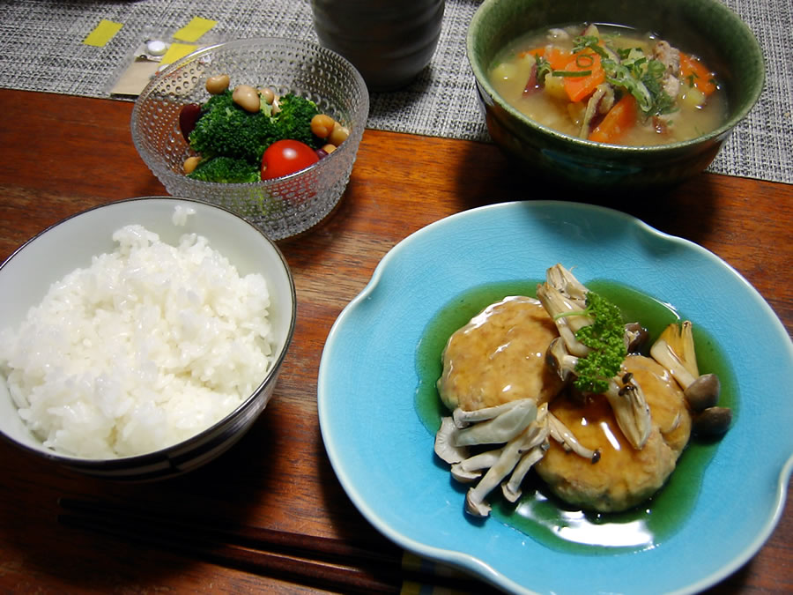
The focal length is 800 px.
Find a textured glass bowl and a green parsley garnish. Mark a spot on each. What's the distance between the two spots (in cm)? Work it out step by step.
Textured glass bowl: pixel (281, 77), depth ~ 46.9 cm
Green parsley garnish: pixel (599, 344), depth ~ 32.3 cm
Difference across the image ~ 20.9 cm
Depth difference = 46.9 - 32.3 = 14.6 cm
Total distance = sqrt(difference across the image**2 + depth difference**2) = sqrt(20.9**2 + 14.6**2) = 25.5 cm
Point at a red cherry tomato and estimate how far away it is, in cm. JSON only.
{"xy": [286, 159], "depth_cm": 40.7}
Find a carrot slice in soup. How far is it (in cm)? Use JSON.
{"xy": [616, 122], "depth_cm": 40.5}
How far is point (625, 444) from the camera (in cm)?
31.6
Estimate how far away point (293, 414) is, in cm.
36.0
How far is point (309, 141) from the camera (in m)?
0.43
